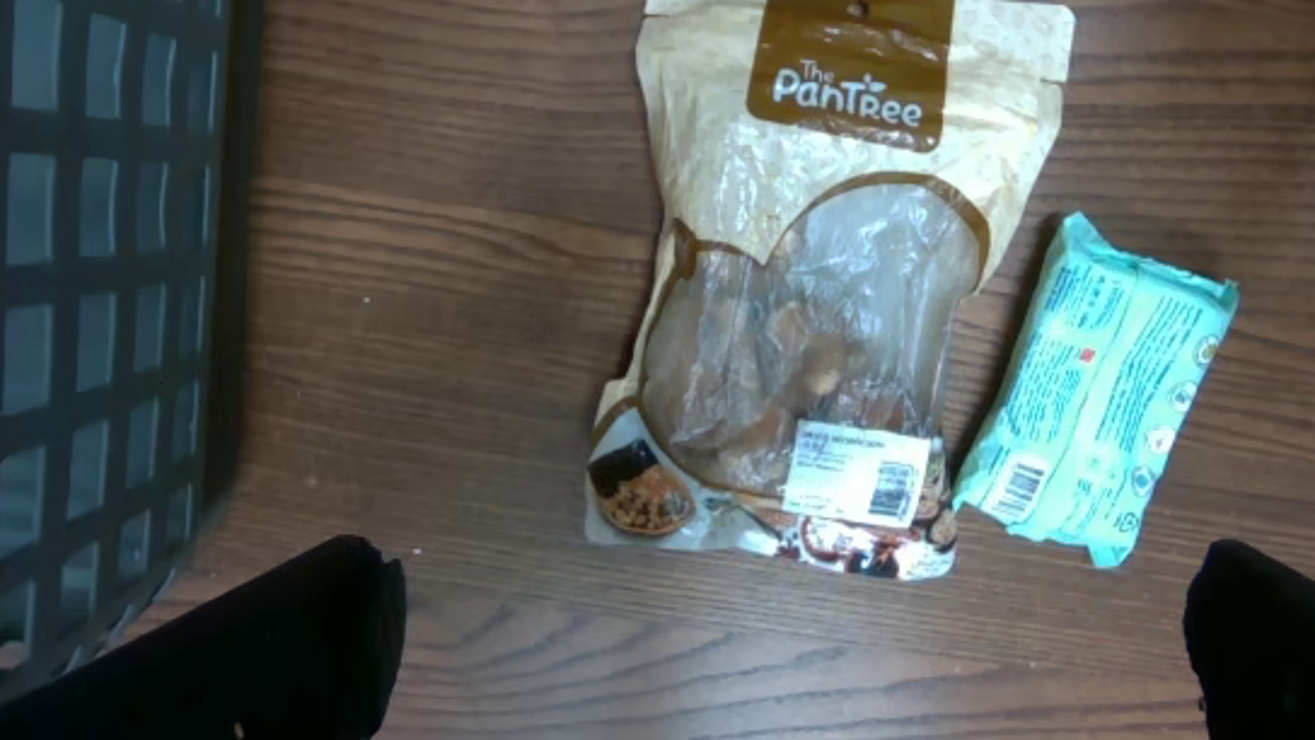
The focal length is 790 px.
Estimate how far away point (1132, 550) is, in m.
0.336
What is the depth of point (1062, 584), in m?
0.337
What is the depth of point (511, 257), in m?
0.311
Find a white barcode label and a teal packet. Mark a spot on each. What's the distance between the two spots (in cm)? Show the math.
White barcode label: at (854, 475), depth: about 28.9 cm
Teal packet: at (1130, 318), depth: about 29.2 cm
Offset in the image plane: about 11.8 cm
Depth offset = 29.2 - 28.9 = 0.3 cm
Total distance = sqrt(offset in the image plane^2 + depth offset^2) = sqrt(11.8^2 + 0.3^2) = 11.8 cm
